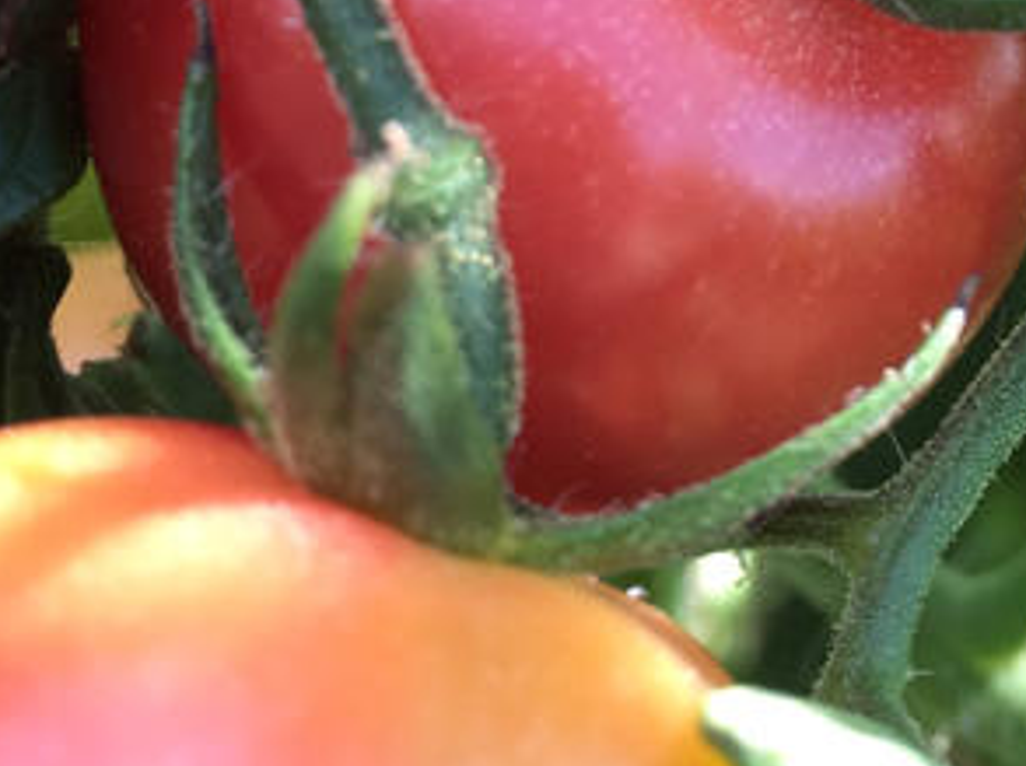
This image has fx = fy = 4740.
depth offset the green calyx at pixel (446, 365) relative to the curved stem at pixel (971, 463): -4.0 centimetres.
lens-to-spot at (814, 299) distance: 27.9 centimetres.
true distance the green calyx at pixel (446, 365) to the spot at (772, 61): 3.5 centimetres.
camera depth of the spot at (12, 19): 28.6 centimetres.
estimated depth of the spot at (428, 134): 25.4 centimetres.
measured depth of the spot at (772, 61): 27.7 centimetres.
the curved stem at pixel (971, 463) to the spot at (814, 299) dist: 1.7 centimetres.
